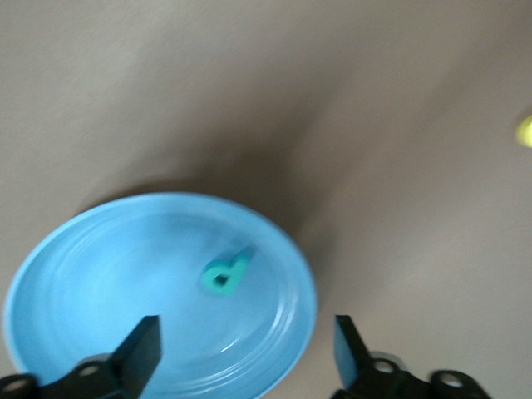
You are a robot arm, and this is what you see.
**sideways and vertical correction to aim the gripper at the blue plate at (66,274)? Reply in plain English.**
The horizontal and vertical correction to target the blue plate is 118 millimeters left and 13 millimeters up.

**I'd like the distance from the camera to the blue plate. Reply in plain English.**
In this image, the depth of the blue plate is roughly 204 millimeters.

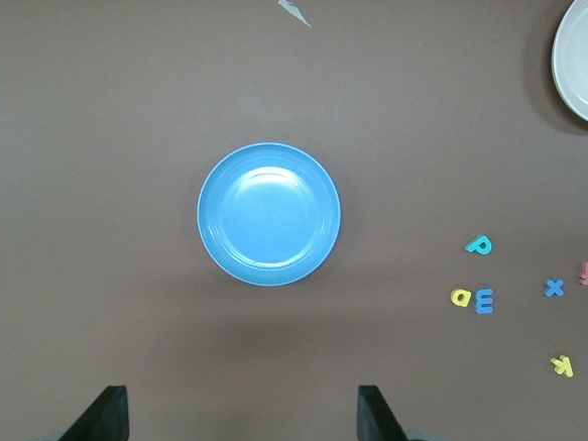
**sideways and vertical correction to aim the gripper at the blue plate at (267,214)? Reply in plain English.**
The horizontal and vertical correction to target the blue plate is 9 millimeters right and 73 millimeters up.

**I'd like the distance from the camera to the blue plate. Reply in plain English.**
In this image, the depth of the blue plate is roughly 555 millimeters.

